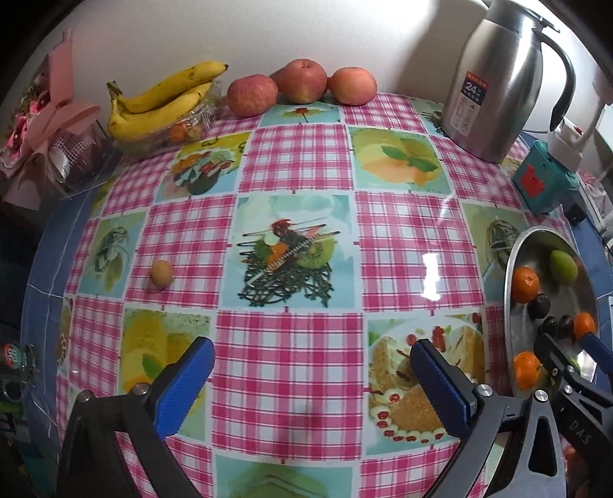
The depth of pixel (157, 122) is 23.5 centimeters.
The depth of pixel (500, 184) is 23.1 centimeters.
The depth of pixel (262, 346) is 17.9 centimeters.
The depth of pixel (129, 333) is 18.5 centimeters.
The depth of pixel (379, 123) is 27.5 centimeters.
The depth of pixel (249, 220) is 22.3 centimeters.
